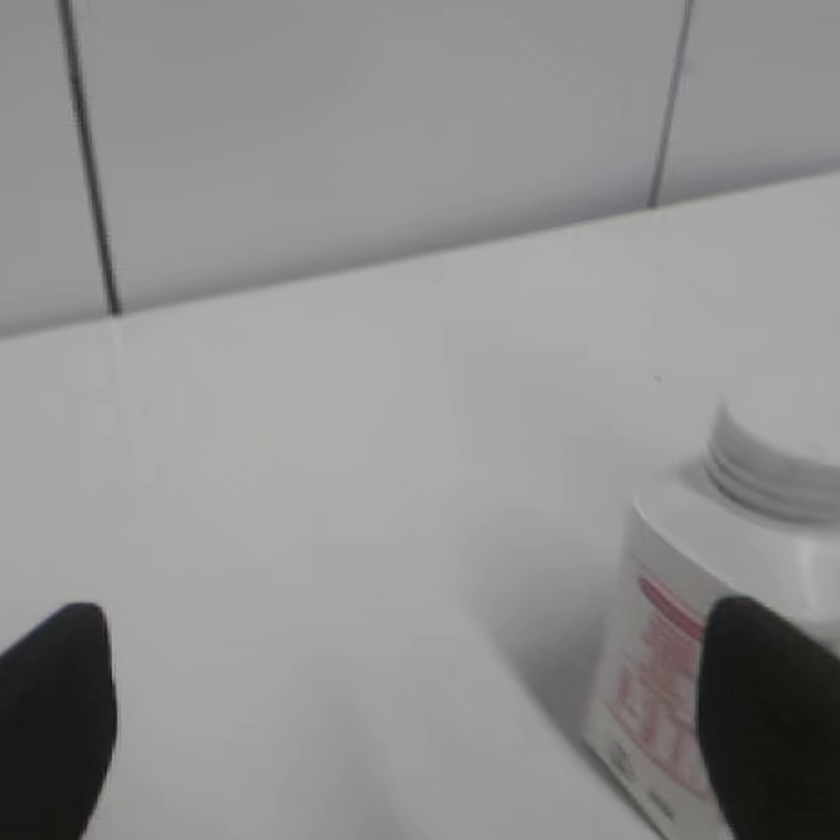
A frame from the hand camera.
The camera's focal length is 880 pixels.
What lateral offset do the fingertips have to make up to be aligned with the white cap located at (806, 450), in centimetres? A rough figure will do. Looks like 10 centimetres right.
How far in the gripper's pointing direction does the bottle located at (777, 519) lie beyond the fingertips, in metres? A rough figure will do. 0.09 metres forward.
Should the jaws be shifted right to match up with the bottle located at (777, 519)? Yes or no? Yes
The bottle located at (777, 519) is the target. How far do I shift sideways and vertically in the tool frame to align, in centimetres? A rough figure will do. It's 9 centimetres right and 3 centimetres down in the gripper's frame.
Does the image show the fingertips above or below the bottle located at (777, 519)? The fingertips appear below the bottle located at (777, 519) in the image.
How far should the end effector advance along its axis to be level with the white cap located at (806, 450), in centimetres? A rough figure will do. About 10 centimetres along the axis.
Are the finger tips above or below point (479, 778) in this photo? The finger tips appear above point (479, 778) in the photo.
